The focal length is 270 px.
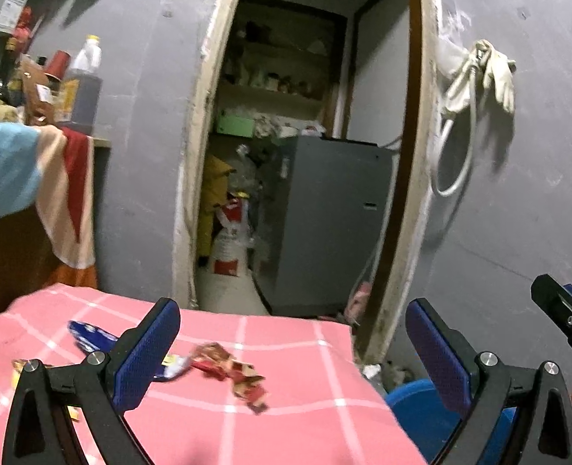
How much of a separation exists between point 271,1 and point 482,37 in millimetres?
1731

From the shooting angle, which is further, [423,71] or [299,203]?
[299,203]

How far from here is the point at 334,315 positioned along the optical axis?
4.304ft

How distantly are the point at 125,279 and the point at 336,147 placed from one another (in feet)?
3.048

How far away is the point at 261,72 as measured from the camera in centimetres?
174.0

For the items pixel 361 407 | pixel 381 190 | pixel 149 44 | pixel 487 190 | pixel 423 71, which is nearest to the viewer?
pixel 361 407

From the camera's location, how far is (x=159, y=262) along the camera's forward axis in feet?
2.233

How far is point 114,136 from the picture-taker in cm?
55.9

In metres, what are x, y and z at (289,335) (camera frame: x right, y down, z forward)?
(0.004, 0.138, 0.342)

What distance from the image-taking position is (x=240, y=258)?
5.475 ft

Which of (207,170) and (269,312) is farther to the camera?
(207,170)

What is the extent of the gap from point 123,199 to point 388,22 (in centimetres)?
168.1

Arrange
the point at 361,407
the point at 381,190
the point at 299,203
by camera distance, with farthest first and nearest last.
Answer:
the point at 381,190, the point at 299,203, the point at 361,407

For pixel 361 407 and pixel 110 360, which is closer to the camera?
pixel 110 360

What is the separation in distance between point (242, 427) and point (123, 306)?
0.792 feet

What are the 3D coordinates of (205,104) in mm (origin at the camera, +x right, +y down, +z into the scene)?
(-208, -327, 613)

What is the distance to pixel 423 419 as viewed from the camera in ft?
1.183

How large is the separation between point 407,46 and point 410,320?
1478 mm

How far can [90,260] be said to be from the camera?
1.561 feet

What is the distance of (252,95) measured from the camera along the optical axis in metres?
1.775

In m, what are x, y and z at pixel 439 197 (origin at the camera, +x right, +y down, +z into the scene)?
(0.523, -0.115, 0.804)

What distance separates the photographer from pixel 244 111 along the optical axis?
179.0cm

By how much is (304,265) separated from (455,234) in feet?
2.120
